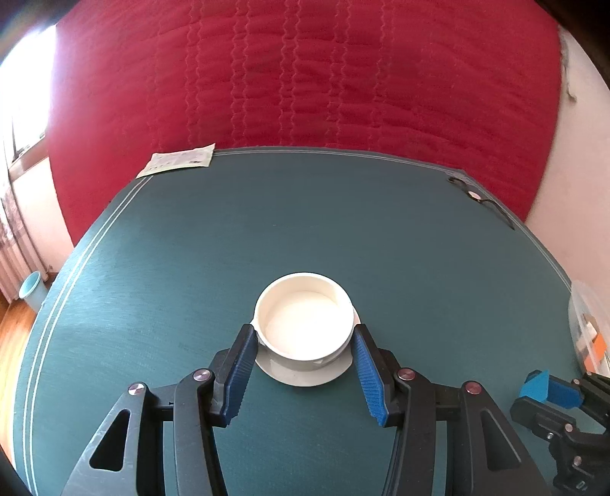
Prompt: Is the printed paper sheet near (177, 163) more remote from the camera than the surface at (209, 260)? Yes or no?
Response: Yes.

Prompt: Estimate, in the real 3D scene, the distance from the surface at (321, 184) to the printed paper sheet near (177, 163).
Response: Approx. 26.7 centimeters.

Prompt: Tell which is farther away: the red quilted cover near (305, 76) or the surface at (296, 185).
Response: The red quilted cover near (305, 76).

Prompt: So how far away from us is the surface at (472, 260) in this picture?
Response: Approx. 23.0 centimeters.

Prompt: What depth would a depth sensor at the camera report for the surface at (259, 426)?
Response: Approx. 10.8 centimeters.

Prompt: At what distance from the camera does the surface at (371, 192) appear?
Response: Approx. 31.8 centimeters.

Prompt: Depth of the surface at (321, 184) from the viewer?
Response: Approx. 32.1 centimeters.

